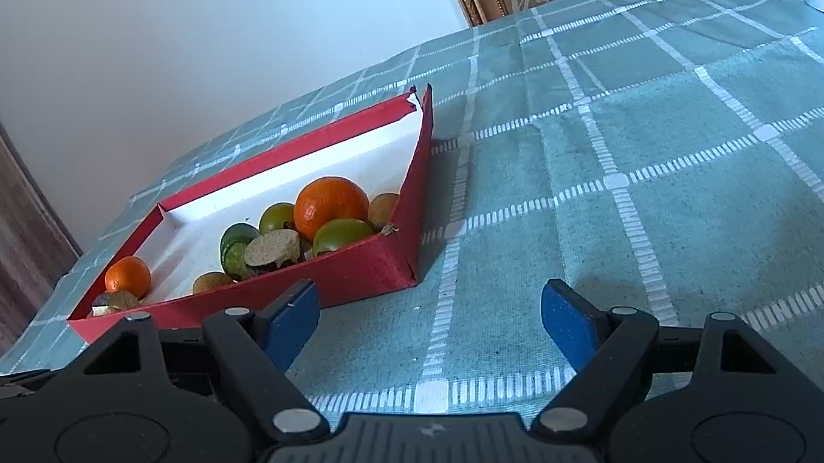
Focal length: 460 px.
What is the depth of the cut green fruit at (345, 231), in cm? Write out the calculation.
Real size ~ 3.0 cm
Edge pixels: (313, 243), (367, 223)
Size in pixels = sqrt((367 - 313)**2 + (243 - 223)**2) = 58 px
Distance from the camera = focal length * real size / size in pixels = 460 * 3.0 / 58 = 23.8 cm
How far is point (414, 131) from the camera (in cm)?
36.9
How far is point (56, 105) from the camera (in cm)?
85.4
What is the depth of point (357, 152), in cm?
38.2
